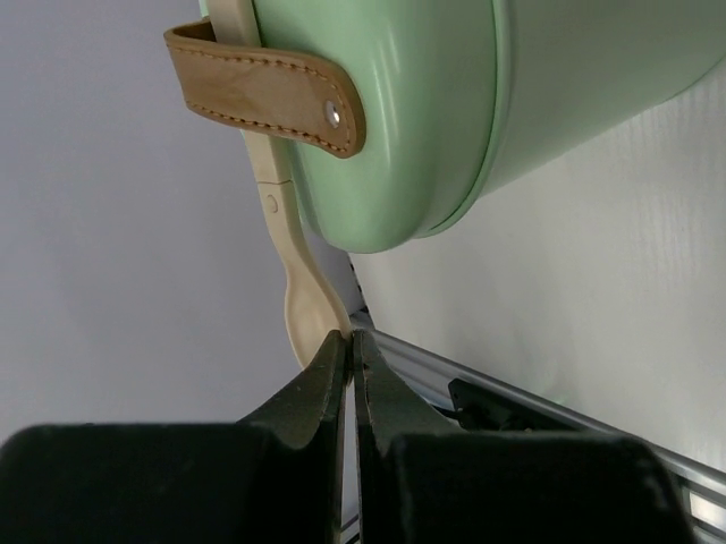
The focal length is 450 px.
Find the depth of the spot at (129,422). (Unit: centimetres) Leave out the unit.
48.0

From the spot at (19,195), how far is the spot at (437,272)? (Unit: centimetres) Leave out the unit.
38.7

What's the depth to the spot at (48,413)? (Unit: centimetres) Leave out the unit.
43.9

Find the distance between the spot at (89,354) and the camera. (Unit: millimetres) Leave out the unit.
452

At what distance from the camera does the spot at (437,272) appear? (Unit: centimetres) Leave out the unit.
37.6

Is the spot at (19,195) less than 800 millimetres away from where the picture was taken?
yes

